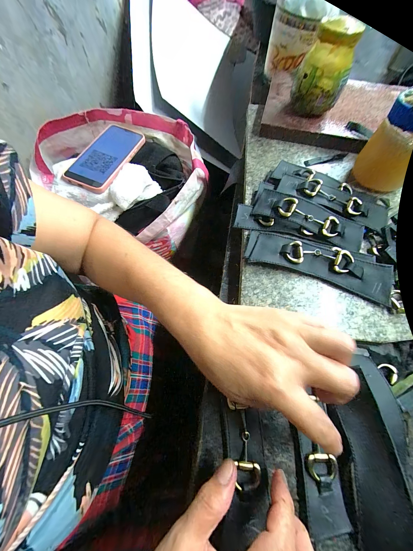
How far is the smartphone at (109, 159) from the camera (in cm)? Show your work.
Edges: (128, 129), (79, 186)
Real size across the line of sight ≈ 14.1 cm
Apparent size = √((128 − 79)² + (186 − 129)²) = 75 px
Focal length ≈ 210 px
Depth = focal length × real size / apparent size = 210 × 14.1 / 75 = 39.5 cm
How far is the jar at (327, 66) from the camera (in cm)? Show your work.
Edges: (350, 16), (301, 116)
Real size across the line of sight ≈ 16.0 cm
Apparent size = √((350 − 301)² + (116 − 16)²) = 111 px
Depth = focal length × real size / apparent size = 210 × 16.0 / 111 = 30.3 cm
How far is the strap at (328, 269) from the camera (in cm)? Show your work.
Edges: (248, 239), (393, 287)
Real size across the line of sight ≈ 17.3 cm
Apparent size = √((393 − 248)² + (287 − 239)²) = 153 px
Depth = focal length × real size / apparent size = 210 × 17.3 / 153 = 23.7 cm
